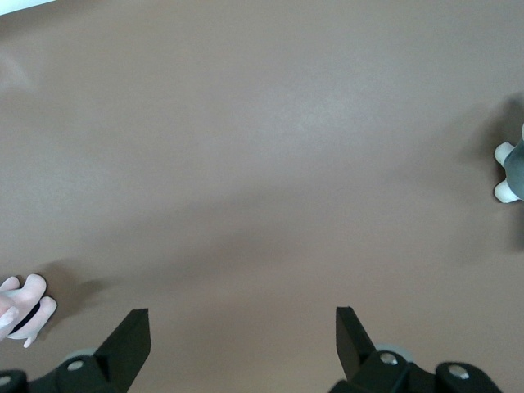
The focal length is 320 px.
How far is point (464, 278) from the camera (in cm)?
62.6
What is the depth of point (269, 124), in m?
0.59
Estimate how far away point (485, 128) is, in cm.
57.9
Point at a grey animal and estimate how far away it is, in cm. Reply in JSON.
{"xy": [512, 171], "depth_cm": 54.7}
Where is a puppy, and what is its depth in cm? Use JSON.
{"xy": [24, 309], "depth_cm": 58.9}
